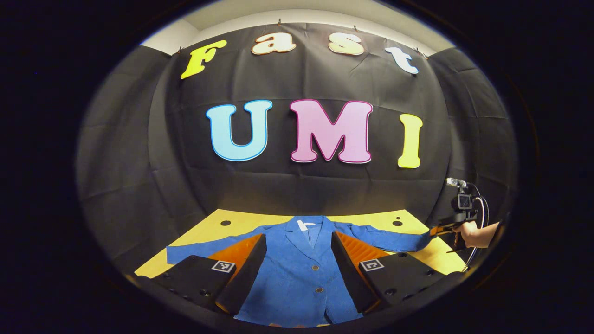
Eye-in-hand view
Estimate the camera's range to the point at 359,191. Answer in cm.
67cm
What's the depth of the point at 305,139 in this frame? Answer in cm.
61cm
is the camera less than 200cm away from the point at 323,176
Yes
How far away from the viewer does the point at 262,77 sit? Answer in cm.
53cm
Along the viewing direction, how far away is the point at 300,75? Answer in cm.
52cm
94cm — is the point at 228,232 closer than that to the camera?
Yes
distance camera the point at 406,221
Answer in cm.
56cm
